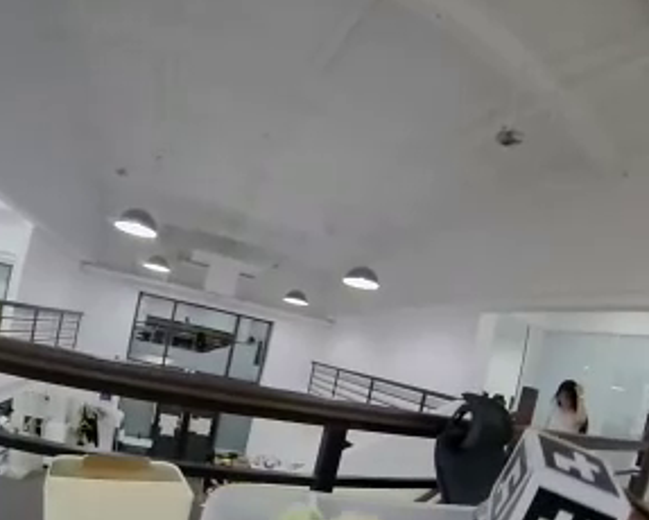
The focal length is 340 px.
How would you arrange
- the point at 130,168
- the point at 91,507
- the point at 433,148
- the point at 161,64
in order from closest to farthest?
the point at 91,507
the point at 161,64
the point at 433,148
the point at 130,168

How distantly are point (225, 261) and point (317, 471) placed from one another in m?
5.897

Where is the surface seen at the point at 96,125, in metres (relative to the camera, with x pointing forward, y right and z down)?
(3.477, -2.480, -1.673)

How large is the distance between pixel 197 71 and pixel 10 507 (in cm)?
340.3

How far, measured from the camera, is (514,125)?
113.65 inches

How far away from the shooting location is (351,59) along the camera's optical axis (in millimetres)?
2754

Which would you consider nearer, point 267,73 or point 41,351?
point 41,351

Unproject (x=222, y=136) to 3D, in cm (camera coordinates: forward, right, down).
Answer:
(374.8, -107.4, -138.7)

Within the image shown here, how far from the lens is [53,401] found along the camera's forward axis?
5408mm

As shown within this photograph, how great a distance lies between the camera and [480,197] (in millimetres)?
3922

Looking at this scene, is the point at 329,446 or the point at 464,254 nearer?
the point at 329,446

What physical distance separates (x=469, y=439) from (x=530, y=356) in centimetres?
451.3

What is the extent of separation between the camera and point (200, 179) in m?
4.526

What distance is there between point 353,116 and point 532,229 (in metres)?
2.199

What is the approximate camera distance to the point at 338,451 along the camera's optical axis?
0.785 meters

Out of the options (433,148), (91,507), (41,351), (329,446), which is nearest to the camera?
(91,507)

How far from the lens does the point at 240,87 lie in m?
3.103

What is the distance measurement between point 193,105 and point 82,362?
3.357 metres

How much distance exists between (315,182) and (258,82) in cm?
150.2

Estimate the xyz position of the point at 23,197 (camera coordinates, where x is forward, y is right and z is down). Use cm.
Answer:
(322.4, -336.9, -95.8)

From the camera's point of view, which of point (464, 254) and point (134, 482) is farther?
point (464, 254)

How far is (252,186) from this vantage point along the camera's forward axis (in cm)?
459.9

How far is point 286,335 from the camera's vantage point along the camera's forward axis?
718.4 centimetres
